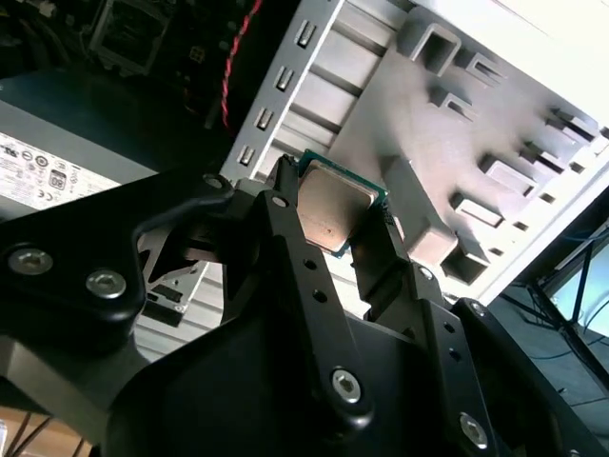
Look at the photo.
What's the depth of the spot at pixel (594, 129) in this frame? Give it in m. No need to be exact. about 0.33 meters
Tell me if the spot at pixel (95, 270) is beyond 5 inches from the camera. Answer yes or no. no
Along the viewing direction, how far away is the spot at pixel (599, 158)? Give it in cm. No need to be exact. about 38 centimeters
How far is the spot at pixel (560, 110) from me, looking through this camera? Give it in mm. about 346 millimeters
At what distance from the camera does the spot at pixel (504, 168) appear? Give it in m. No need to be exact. about 0.36 meters
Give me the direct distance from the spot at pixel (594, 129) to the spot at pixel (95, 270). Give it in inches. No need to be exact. about 16 inches
